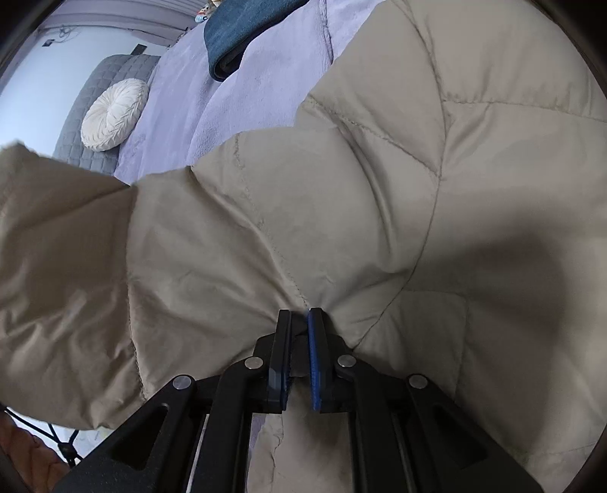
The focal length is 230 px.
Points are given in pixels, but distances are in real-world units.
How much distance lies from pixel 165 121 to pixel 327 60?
0.391 metres

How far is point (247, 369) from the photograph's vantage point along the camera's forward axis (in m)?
0.074

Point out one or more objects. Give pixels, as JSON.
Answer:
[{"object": "coat", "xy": [341, 212]}]

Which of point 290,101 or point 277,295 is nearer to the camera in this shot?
point 277,295

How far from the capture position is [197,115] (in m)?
0.262

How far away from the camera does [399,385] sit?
0.070 m

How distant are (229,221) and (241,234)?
0.040 feet

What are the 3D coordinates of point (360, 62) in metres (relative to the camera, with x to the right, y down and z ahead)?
(0.035, -0.109, 0.092)

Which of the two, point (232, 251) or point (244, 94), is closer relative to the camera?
point (232, 251)

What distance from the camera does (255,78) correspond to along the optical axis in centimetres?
18.6

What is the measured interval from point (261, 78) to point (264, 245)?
18.3cm

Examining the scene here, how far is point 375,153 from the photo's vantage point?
9.9 cm

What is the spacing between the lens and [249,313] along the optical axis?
0.391ft

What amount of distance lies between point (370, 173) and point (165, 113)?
1.643 ft

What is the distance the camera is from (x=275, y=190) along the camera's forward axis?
0.389 feet

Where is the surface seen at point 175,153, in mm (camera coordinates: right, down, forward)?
(-185, -161, 296)

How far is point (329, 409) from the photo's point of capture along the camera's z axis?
0.068 metres
